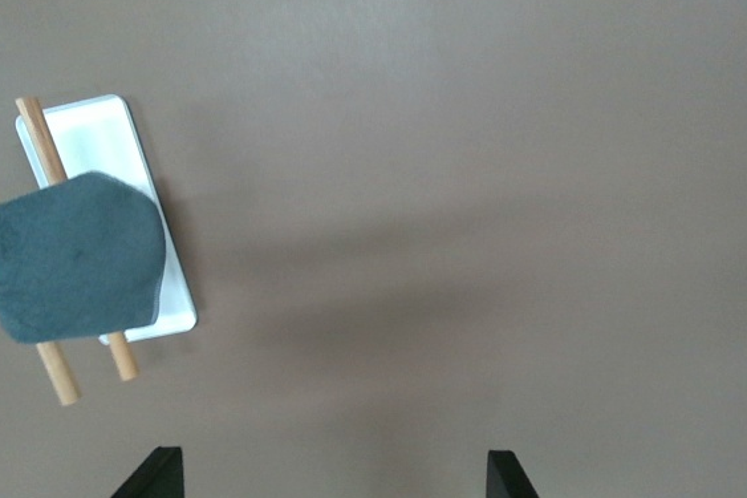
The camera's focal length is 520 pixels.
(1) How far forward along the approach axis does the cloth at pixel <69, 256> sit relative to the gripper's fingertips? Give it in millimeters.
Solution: Looks like 240 mm.
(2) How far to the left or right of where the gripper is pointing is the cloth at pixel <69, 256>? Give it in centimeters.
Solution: 22.5 cm to the left or so.
